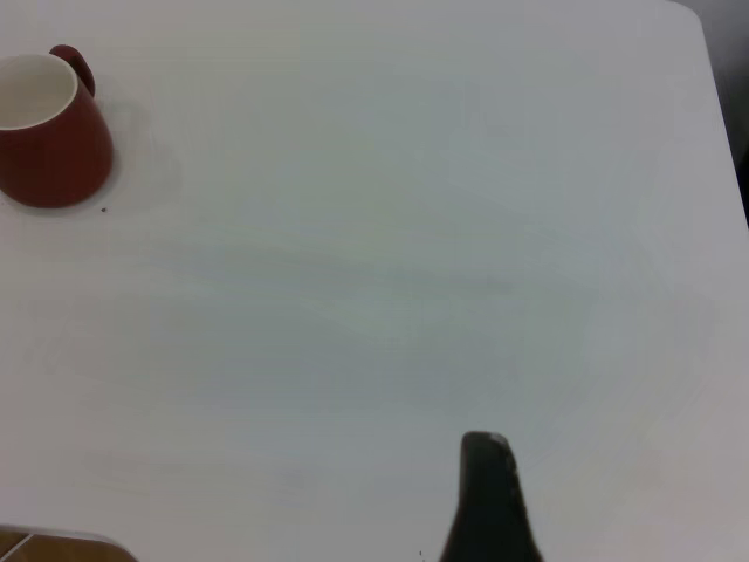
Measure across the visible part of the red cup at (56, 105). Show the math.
Real size ≈ 12.2 cm
Endpoints: (56, 47), (56, 206)
Size in pixels = 206 - 47 = 159 px
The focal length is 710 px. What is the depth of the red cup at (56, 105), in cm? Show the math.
Distance = focal length * real size / size in pixels = 710 * 12.2 / 159 = 54.5 cm
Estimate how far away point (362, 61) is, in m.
0.656
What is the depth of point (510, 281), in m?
0.544
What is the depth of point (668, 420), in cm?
49.2
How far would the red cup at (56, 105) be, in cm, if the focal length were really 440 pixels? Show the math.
Distance = focal length * real size / size in pixels = 440 * 12.2 / 159 = 33.8 cm
